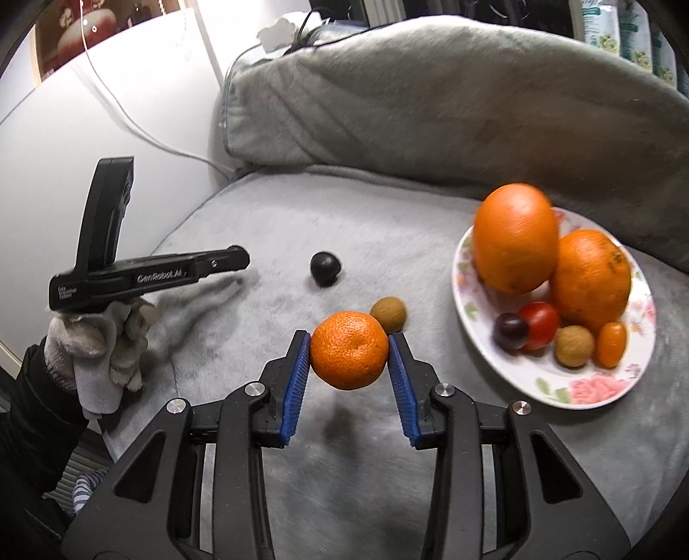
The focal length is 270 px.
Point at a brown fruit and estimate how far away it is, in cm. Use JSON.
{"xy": [389, 313], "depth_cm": 17.4}
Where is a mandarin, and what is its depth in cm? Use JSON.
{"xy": [349, 356], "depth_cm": 10.7}
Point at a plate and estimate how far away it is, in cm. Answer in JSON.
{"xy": [556, 394], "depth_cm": 9.8}
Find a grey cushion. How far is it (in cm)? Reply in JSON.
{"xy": [302, 224], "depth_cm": 30.2}
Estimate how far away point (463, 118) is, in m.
0.20
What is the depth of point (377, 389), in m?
0.16
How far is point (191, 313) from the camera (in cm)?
24.0
